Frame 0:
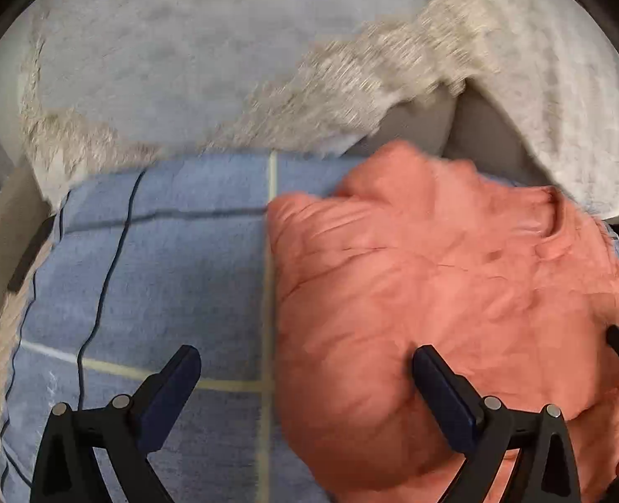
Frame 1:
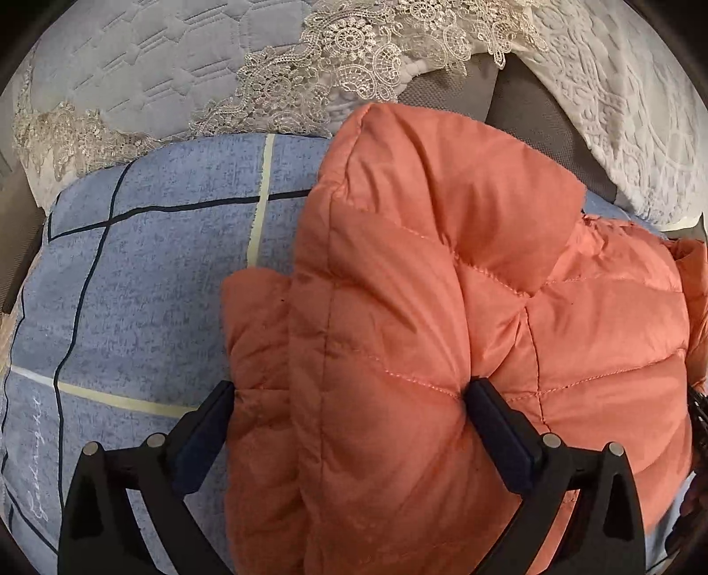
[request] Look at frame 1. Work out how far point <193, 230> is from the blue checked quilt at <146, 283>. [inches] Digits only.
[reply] 2.0
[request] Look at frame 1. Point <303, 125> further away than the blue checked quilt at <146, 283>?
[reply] yes
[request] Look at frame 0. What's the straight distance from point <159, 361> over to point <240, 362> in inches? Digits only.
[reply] 2.5
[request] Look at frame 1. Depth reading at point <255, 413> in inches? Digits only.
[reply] 3.7
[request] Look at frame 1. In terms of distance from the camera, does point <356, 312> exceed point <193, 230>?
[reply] no
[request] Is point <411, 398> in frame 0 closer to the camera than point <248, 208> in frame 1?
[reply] yes
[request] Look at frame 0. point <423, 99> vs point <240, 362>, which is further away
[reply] point <423, 99>
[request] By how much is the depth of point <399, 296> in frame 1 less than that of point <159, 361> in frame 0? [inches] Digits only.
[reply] 2.4
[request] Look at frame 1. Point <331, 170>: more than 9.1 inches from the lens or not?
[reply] no
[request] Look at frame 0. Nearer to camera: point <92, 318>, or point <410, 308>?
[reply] point <410, 308>
